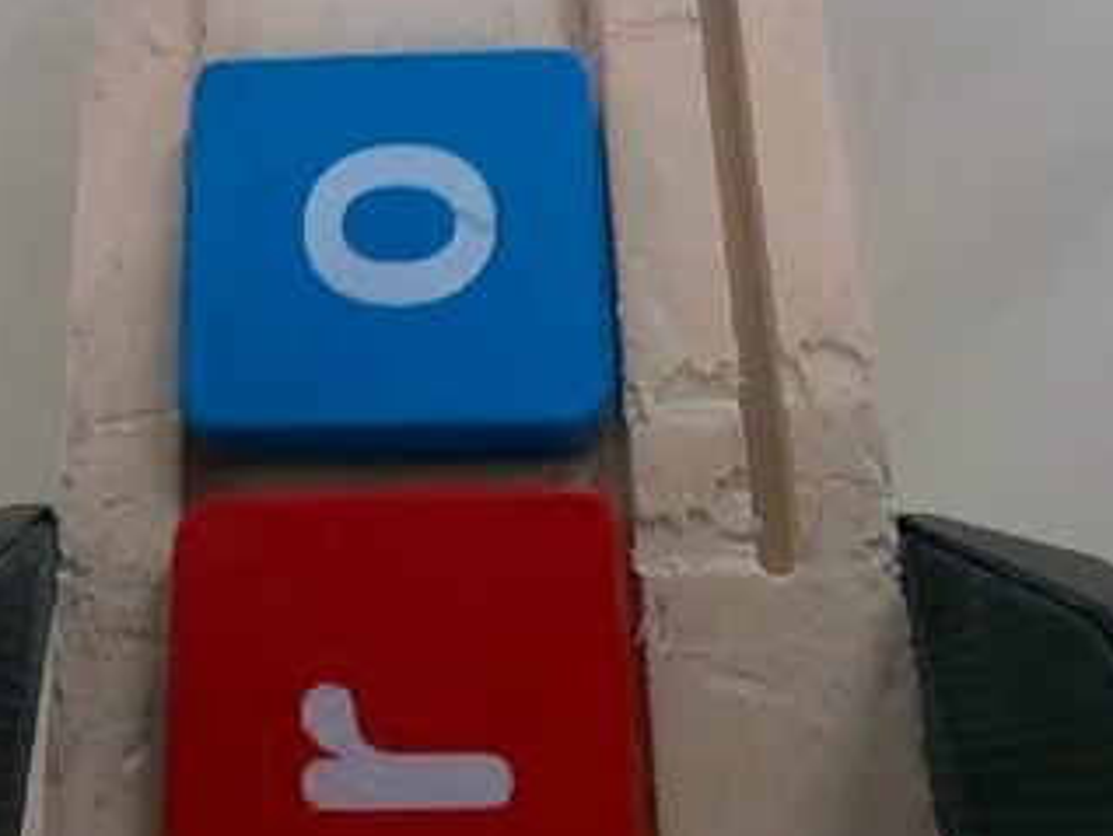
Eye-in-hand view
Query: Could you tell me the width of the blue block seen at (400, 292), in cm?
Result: about 3.1 cm
